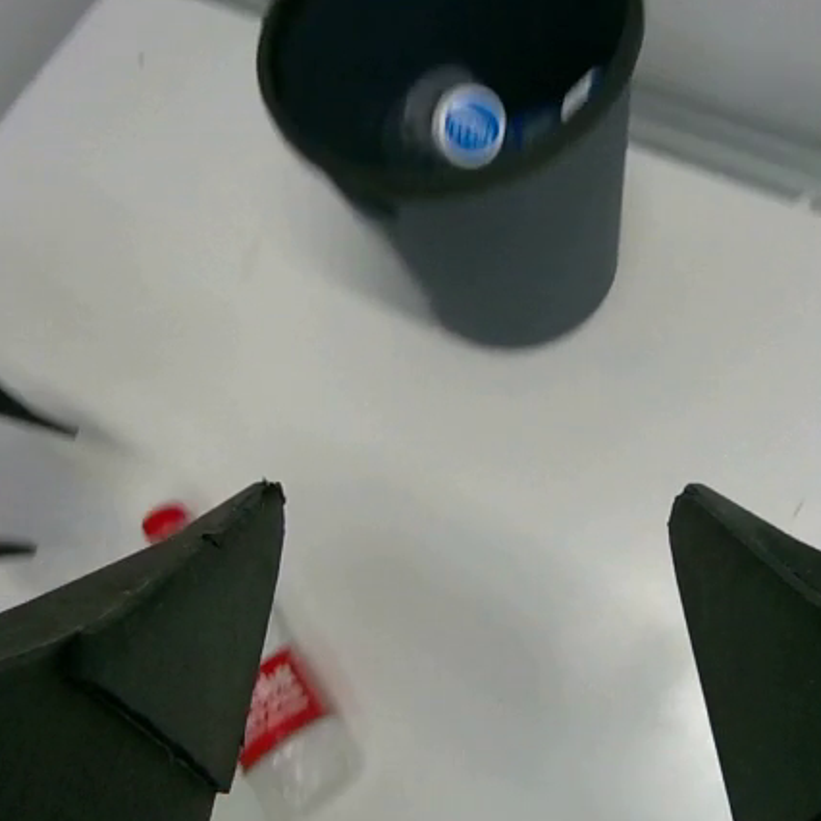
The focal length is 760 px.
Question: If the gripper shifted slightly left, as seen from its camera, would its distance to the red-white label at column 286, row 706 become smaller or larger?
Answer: smaller

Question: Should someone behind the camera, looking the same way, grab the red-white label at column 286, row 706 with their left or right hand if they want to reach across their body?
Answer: right

